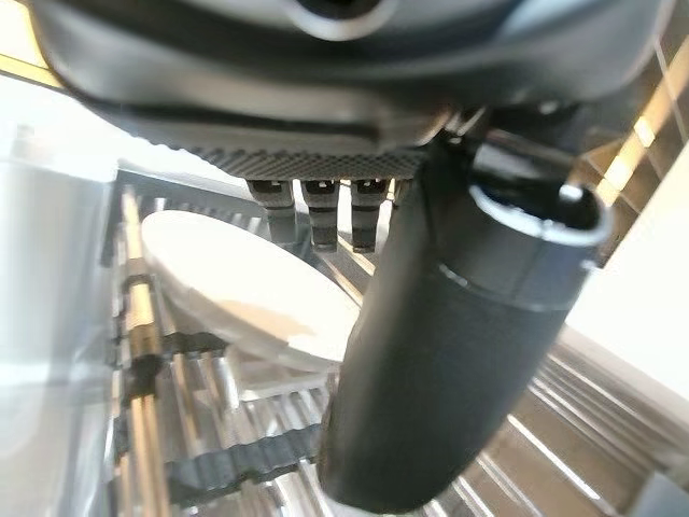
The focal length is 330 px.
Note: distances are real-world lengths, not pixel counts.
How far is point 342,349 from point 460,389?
0.17 m

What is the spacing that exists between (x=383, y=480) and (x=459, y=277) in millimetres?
54

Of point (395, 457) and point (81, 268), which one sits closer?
point (395, 457)

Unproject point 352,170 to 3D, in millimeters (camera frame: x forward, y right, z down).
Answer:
(71, -1, -22)

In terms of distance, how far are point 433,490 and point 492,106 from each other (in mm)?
82

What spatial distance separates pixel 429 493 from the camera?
0.08m

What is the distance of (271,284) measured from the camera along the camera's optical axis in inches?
13.54

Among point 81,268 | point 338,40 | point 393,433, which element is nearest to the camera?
point 338,40

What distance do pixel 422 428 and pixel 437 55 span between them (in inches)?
2.56

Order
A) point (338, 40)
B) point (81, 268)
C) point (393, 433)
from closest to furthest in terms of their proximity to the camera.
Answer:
point (338, 40) < point (393, 433) < point (81, 268)

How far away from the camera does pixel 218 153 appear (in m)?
0.06

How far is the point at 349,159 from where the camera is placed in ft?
0.22

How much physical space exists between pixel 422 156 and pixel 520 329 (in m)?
0.04

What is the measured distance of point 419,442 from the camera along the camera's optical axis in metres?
0.07

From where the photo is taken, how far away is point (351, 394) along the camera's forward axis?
2.85 inches

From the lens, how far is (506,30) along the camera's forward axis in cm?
4.2

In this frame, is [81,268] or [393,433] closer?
[393,433]

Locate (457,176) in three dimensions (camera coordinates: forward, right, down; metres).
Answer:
(0.053, 0.016, -0.016)

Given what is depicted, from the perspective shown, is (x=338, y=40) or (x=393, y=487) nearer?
(x=338, y=40)

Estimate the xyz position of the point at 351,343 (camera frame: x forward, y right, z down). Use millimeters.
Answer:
(74, -1, 16)

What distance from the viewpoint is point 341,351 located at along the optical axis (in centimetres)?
23.1

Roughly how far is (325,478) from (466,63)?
9.6cm

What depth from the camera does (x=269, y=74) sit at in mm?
45
